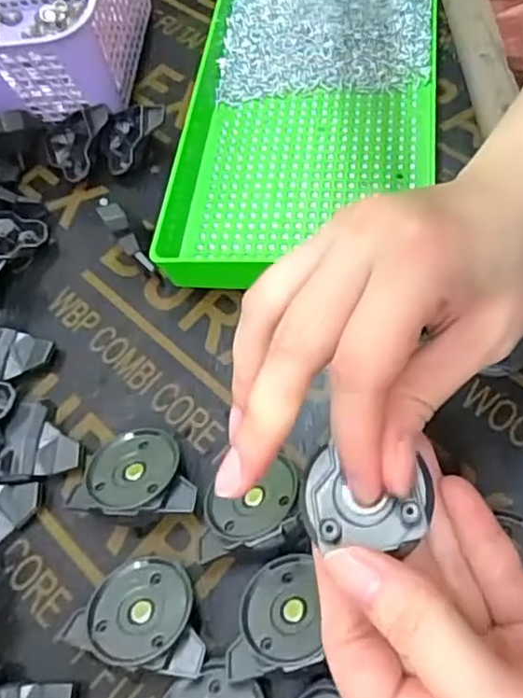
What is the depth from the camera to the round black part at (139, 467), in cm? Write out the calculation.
Edge pixels: (67, 498), (197, 497)
Physical span across the view: about 6.1 cm
Span in the image = sqrt((197 - 67)^2 + (498 - 497)^2) = 130 px
Focal length: about 640 px
Distance from the camera = focal length * physical span / span in the image = 640 * 6.1 / 130 = 30.0 cm
